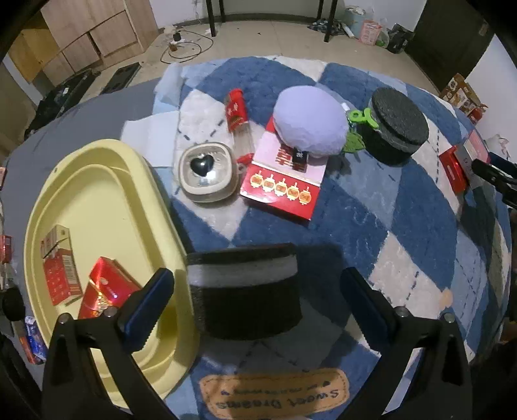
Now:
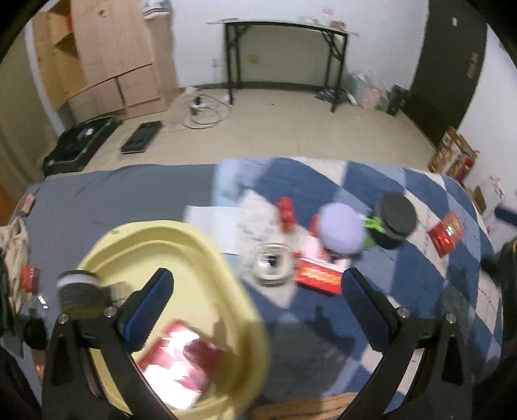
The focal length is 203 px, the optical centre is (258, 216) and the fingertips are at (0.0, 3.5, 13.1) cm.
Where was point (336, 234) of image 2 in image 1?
[302, 123]
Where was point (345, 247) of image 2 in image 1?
[316, 141]
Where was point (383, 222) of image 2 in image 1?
[379, 119]
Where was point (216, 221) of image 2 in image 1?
[152, 132]
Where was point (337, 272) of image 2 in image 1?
[307, 184]
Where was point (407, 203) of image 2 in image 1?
[413, 105]
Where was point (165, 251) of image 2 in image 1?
[97, 178]
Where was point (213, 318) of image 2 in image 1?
[139, 253]
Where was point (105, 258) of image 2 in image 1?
[46, 203]
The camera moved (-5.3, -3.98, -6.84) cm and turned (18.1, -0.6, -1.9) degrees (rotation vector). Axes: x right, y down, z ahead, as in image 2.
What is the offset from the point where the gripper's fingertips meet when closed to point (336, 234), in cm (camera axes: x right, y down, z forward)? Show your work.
Match in image 1: (302, 123)
Lens distortion: too large to triangulate
Depth by eye ≈ 20.5 cm
Right of the camera ≈ 8.4 cm
Down from the camera ≈ 2.0 cm
From the fingertips = (right, down, depth) - fingertips = (8.4, 2.0, 20.5) - (0.0, 3.5, 13.1) = (8.4, -1.5, 7.4) cm
Between the fingers? no
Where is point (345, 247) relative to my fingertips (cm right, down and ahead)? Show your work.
Match in image 1: (316, 141)
Lens distortion: too large to triangulate
Depth by eye ≈ 20.3 cm
Right of the camera ≈ 9.5 cm
Down from the camera ≈ 3.4 cm
From the fingertips = (right, down, depth) - fingertips = (9.5, 3.4, 20.3) - (0.0, 3.5, 13.1) = (9.5, -0.1, 7.2) cm
Between the fingers? no
